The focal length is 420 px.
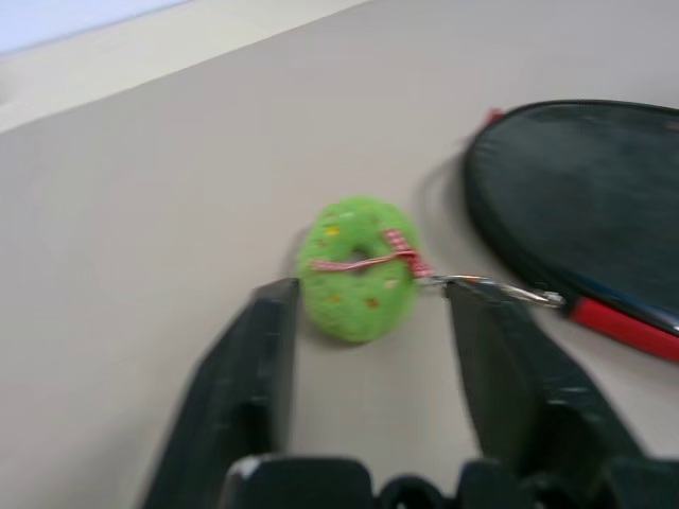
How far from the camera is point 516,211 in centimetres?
19.8

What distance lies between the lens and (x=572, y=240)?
18.4 cm

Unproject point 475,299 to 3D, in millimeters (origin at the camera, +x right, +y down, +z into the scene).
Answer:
(29, 9, 88)

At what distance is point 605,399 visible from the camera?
6.8 centimetres

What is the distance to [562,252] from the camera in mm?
178

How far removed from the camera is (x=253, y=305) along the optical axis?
80 mm

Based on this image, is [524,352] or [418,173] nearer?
[524,352]

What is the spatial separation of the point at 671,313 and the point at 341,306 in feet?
0.403

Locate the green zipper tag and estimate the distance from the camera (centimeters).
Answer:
(355, 270), 17.0 centimeters

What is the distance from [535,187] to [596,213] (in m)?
0.031

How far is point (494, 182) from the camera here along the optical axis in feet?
0.699

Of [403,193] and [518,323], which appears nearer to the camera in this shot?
[518,323]

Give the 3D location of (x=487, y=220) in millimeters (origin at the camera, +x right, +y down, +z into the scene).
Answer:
(71, -18, 199)

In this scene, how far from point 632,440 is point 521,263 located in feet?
0.406

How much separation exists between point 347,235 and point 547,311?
93 mm

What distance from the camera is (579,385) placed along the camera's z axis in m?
0.068

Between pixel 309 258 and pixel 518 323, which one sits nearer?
pixel 518 323

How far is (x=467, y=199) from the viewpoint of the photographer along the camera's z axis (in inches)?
8.67
